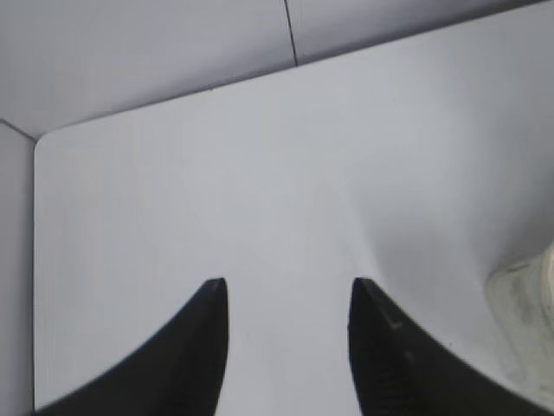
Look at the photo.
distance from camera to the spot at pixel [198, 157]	55.7 cm
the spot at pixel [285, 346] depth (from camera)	46.4 cm
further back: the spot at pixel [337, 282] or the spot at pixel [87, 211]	the spot at pixel [87, 211]
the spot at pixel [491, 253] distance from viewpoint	46.4 cm
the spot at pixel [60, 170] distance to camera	58.4 cm
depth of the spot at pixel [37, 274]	53.9 cm
